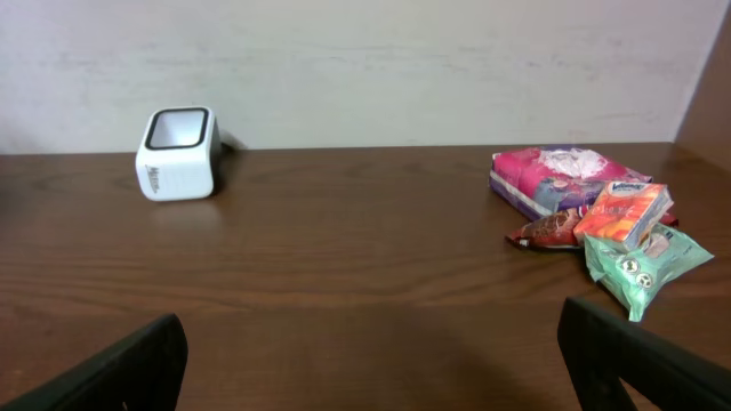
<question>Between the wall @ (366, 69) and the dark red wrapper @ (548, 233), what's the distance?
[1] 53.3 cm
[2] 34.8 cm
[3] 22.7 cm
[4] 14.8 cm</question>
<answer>2</answer>
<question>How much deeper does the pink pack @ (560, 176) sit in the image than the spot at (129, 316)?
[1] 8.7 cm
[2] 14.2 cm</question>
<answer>1</answer>
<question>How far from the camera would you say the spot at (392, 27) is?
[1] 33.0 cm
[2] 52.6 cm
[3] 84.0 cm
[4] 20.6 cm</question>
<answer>2</answer>
